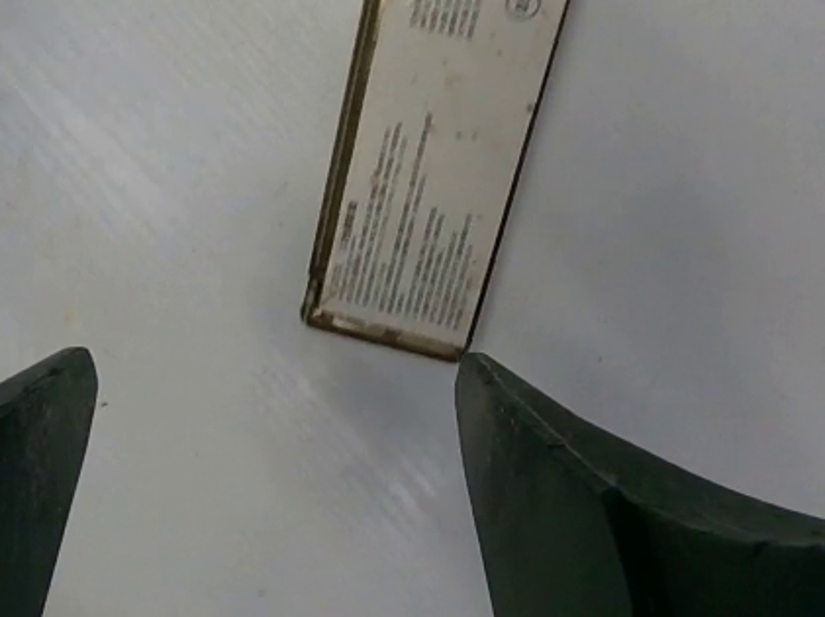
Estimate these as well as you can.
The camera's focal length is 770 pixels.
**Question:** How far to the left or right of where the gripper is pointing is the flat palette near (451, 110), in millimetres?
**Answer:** right 46 mm

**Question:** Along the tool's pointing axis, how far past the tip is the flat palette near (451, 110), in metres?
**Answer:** 0.086 m

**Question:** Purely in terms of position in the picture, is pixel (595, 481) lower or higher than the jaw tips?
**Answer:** lower

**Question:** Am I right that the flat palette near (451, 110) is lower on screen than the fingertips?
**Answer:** no

